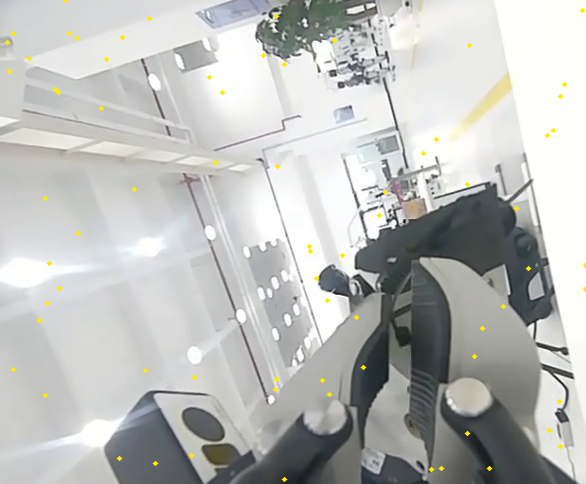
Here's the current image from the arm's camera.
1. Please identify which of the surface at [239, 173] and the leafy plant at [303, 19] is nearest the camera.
the leafy plant at [303, 19]
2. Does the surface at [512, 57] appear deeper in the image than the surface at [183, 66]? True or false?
false
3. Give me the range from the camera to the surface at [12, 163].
approximately 5.49 metres
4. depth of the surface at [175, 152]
approximately 6.74 metres
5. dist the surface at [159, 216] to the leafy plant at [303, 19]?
approximately 3.11 metres
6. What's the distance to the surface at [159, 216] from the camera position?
approximately 6.70 metres
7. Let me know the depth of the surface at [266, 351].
approximately 7.15 metres
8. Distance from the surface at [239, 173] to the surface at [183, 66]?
approximately 1.67 metres
